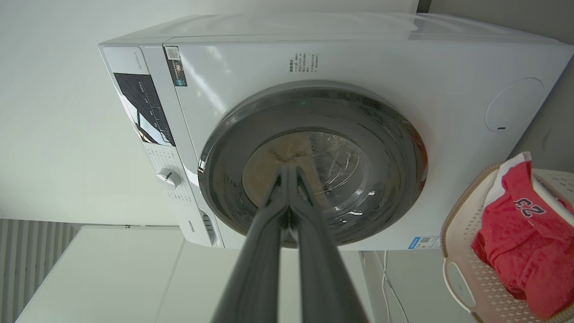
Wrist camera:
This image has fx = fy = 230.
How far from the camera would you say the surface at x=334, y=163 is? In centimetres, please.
53.6 centimetres
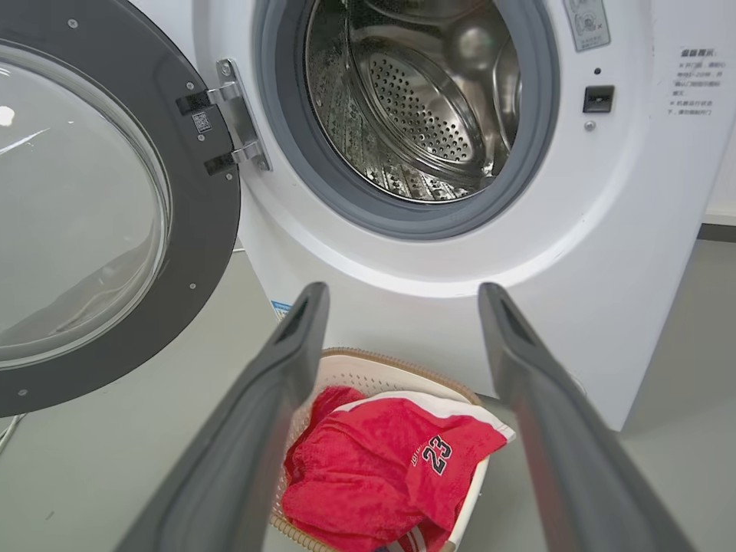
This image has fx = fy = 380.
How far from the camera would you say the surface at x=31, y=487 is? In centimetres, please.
68.9 centimetres
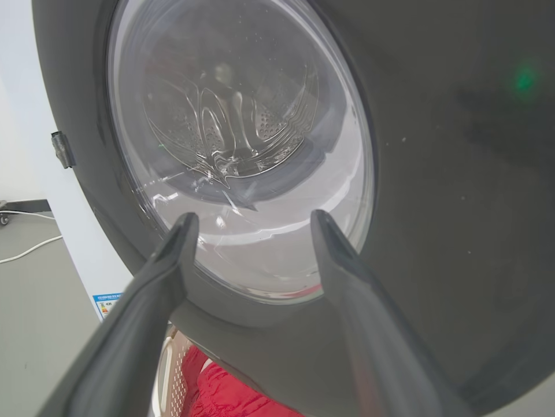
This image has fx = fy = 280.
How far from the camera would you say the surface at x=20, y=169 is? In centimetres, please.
90.7 centimetres
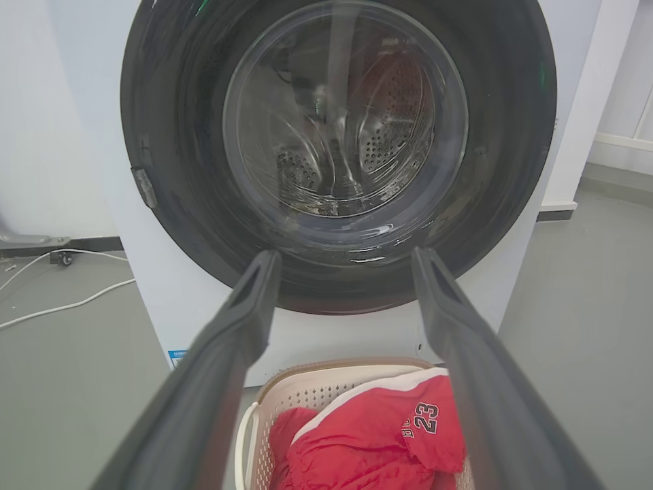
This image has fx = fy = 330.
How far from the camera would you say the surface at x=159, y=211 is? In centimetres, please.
41.1 centimetres
